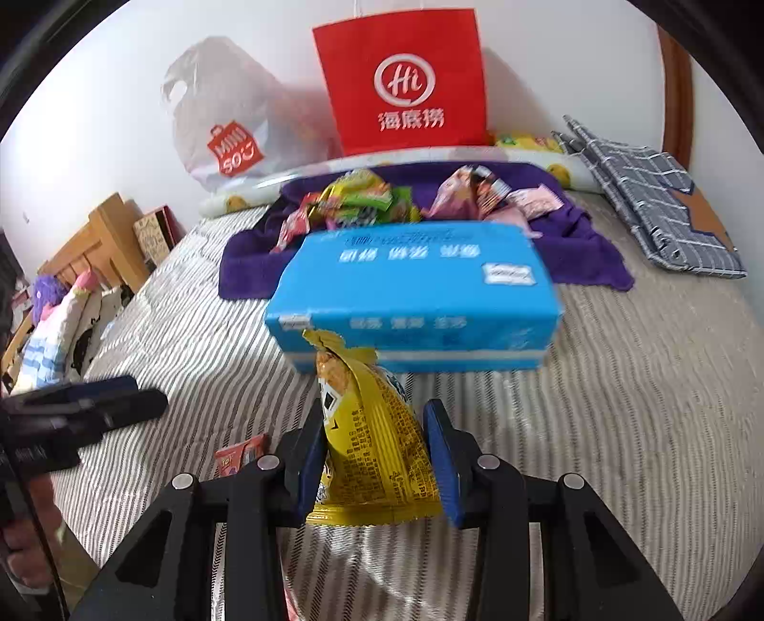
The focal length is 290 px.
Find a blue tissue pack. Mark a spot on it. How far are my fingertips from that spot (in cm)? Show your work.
Where the fingertips would meet: at (379, 413), depth ≈ 12.9 cm
Blue tissue pack: at (439, 296), depth ≈ 13.7 cm
Ahead = object depth − fingertip depth = 13.7 − 12.9 = 0.8 cm
Right of the fingertips ≈ 2.8 cm
Down from the fingertips ≈ -5.3 cm
Distance = √(ahead² + right² + down²) = √(0.8² + 2.8² + (-5.3)²) = 6.0 cm
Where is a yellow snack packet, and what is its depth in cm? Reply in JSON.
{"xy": [377, 477], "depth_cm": 9.2}
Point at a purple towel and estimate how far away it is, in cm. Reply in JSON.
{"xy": [577, 255], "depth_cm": 18.7}
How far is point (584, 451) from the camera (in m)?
0.122
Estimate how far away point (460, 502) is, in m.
0.065
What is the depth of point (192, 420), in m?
0.176
